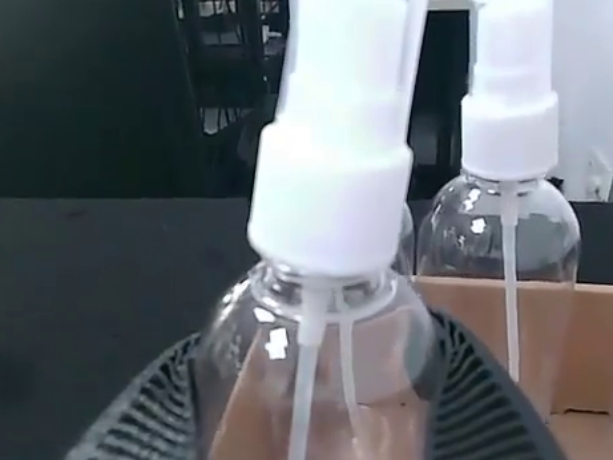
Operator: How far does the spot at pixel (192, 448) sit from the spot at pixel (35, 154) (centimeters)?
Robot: I'd say 58.2 centimeters.
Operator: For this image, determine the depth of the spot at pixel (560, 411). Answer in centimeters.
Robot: The spot at pixel (560, 411) sits about 19.2 centimeters away.
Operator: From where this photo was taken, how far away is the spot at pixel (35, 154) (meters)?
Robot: Roughly 0.609 meters.
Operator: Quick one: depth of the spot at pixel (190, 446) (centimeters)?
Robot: Maybe 9.3 centimeters.
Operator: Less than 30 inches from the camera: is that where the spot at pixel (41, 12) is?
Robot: Yes.
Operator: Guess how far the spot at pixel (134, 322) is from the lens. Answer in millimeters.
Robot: Its depth is about 243 millimeters.
